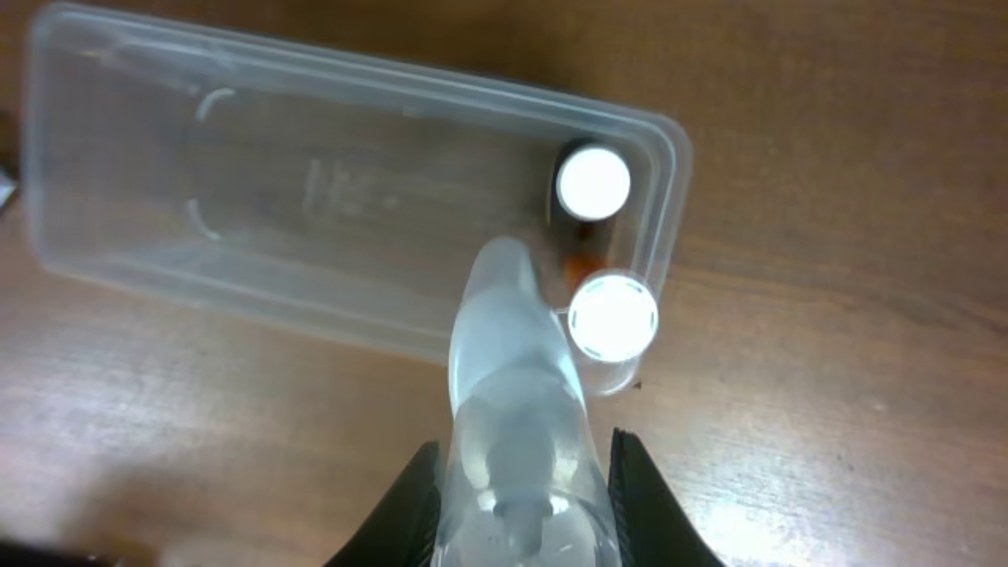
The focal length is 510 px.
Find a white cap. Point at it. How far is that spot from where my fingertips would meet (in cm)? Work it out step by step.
Where the fingertips would meet: pixel (498, 469), depth ≈ 9.5 cm
White cap: pixel (592, 175), depth ≈ 21.5 cm
Ahead = object depth - fingertip depth = 21.5 - 9.5 = 12.0 cm
Right of the fingertips ≈ 4.0 cm
Down from the fingertips ≈ -7.9 cm
Distance = sqrt(ahead^2 + right^2 + down^2) = sqrt(12.0^2 + 4.0^2 + (-7.9)^2) = 14.9 cm
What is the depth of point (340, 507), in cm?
38.2
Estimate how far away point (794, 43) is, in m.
0.303
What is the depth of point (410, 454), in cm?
36.9
